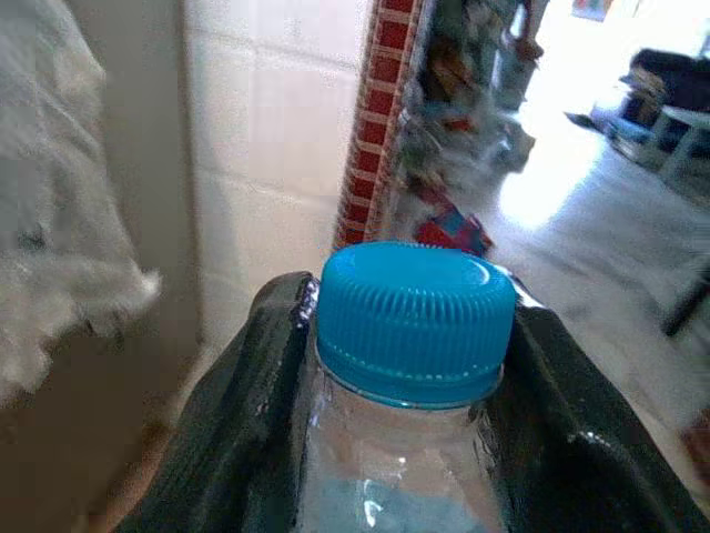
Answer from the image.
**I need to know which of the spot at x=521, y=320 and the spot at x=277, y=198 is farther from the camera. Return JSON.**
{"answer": "spot at x=277, y=198"}

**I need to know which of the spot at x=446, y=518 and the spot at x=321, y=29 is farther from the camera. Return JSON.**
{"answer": "spot at x=321, y=29"}

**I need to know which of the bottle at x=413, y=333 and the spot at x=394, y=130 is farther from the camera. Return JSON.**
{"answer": "spot at x=394, y=130"}

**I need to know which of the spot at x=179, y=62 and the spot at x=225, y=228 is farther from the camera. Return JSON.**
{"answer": "spot at x=225, y=228"}

